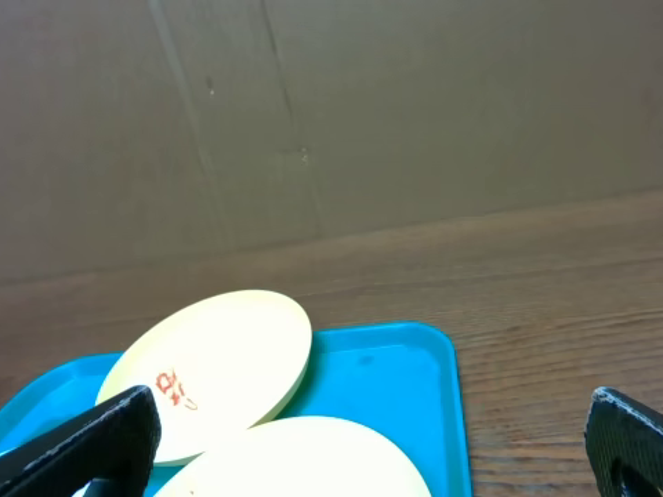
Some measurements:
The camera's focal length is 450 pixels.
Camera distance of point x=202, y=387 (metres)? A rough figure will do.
0.40 metres
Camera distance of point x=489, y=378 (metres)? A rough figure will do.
0.33 metres
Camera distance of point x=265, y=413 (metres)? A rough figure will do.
0.33 metres
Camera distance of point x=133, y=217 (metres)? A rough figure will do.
0.71 metres
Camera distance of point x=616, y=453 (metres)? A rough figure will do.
0.08 metres
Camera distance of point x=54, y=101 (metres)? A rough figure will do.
0.65 metres
